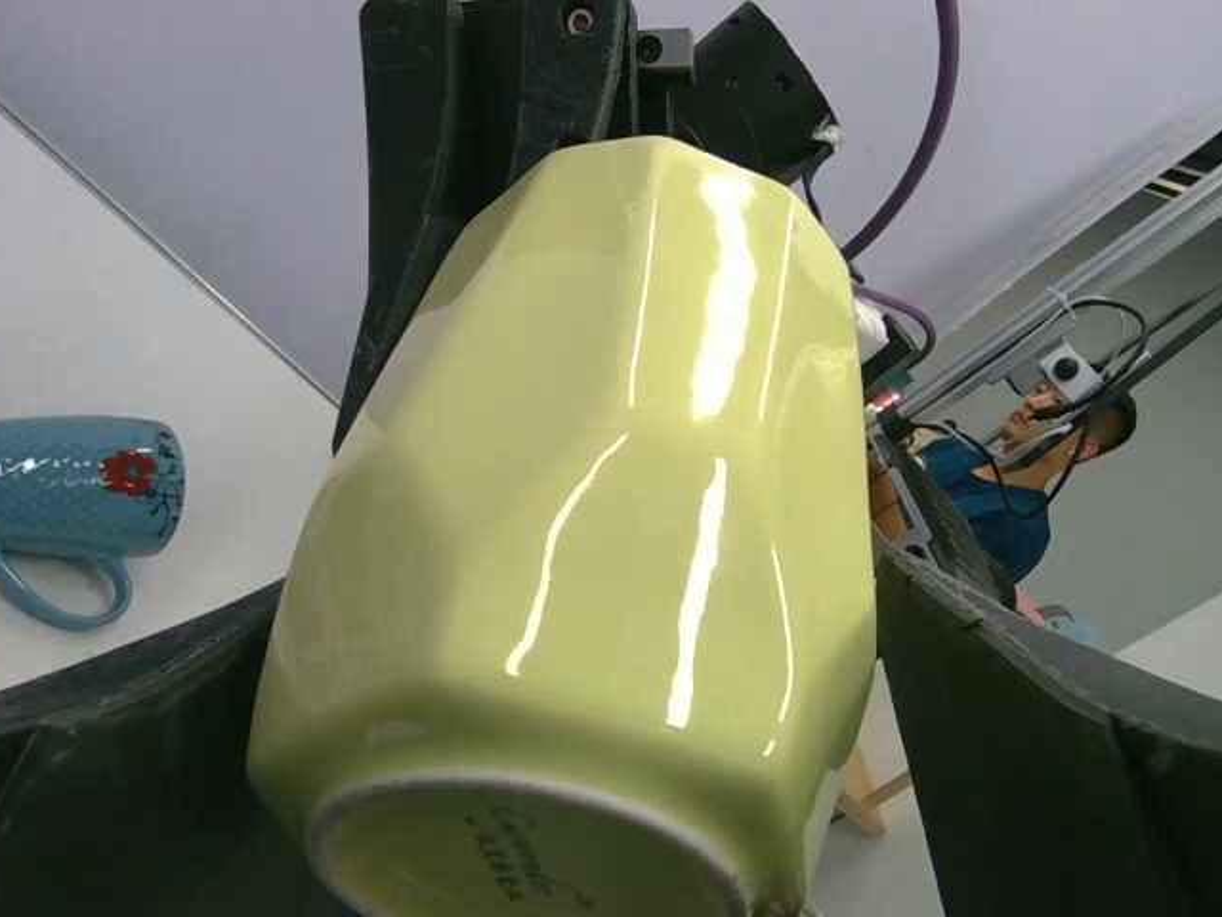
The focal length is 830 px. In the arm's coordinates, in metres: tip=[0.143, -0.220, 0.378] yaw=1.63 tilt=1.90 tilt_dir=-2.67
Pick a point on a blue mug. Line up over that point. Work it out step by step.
Blue mug: pixel (35, 486)
Going straight down, the gripper lands: below the picture
Gap right in the picture ≈ -0.138 m
Gap up in the picture ≈ 0.247 m
Picture right, in the arm's axes = (cos(yaw), sin(yaw)) = (cos(1.63), sin(1.63)) = (-0.059, 0.998)
Picture up, in the arm's axes = (-sin(yaw), cos(yaw)) = (-0.998, -0.059)
Move = gap right × picture right + gap up × picture up = -0.138 × (-0.059, 0.998) + 0.247 × (-0.998, -0.059) = (-0.238, -0.152) m
New position = tip + move = (0.143, -0.220) + (-0.238, -0.152) = (-0.095, -0.372) m
Length of the move = √((-0.238)² + (-0.152)²) = 0.282 m
Lined up already (within 0.02 m)? 0.282 ≥ 0.02, so no
